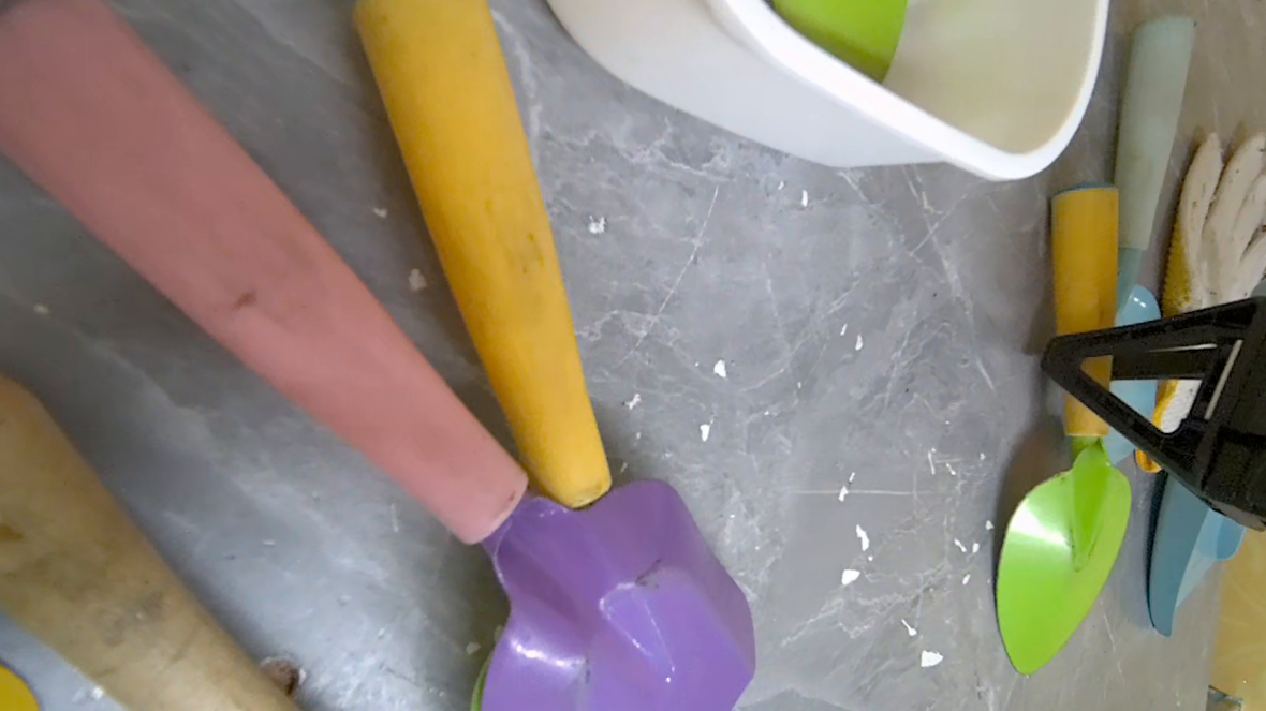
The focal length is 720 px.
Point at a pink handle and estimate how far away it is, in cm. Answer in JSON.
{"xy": [54, 84], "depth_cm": 9.9}
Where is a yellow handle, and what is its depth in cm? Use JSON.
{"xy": [426, 21], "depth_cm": 12.9}
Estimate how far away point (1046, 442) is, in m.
0.34
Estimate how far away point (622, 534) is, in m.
0.16
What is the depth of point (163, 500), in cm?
13.2
